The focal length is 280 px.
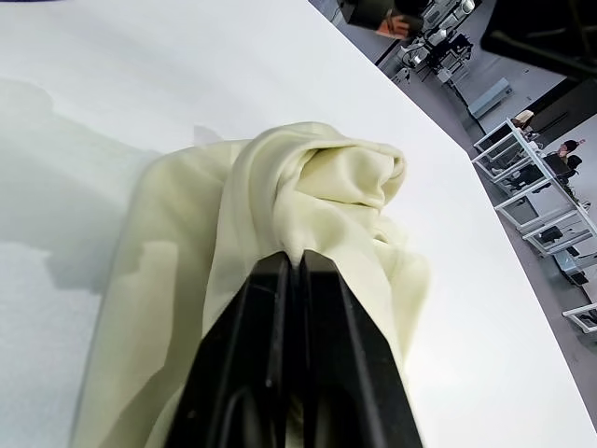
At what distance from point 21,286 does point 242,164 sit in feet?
0.280

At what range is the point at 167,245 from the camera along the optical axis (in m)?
0.125

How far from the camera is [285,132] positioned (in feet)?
0.459

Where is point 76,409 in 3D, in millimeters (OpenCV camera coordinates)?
(-64, 49, 81)

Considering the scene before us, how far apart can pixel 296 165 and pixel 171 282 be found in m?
0.072

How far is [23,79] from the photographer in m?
0.125

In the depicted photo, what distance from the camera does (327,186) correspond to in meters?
0.137

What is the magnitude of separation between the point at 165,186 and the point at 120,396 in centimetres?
8.9

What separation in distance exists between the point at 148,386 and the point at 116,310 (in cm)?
2.9

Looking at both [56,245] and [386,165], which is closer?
[56,245]

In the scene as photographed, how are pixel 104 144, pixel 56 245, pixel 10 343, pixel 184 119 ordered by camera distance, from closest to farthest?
pixel 10 343 < pixel 56 245 < pixel 104 144 < pixel 184 119

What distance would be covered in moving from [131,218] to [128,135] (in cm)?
5.2

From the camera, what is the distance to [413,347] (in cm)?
19.7

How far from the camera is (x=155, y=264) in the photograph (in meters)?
0.116

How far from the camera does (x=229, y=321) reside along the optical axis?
0.209 feet

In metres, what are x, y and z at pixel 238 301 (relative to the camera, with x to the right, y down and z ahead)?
(-0.014, 0.015, 0.068)

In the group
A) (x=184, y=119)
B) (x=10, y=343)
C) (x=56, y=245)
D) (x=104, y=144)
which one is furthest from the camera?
(x=184, y=119)

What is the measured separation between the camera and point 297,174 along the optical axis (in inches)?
4.71

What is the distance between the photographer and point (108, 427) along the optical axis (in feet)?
0.274

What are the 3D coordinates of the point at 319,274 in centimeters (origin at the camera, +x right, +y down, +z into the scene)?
(0.6, 0.9, 7.6)

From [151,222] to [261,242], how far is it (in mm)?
54

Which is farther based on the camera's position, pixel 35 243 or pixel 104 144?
pixel 104 144

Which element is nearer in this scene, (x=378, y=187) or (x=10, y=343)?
(x=10, y=343)
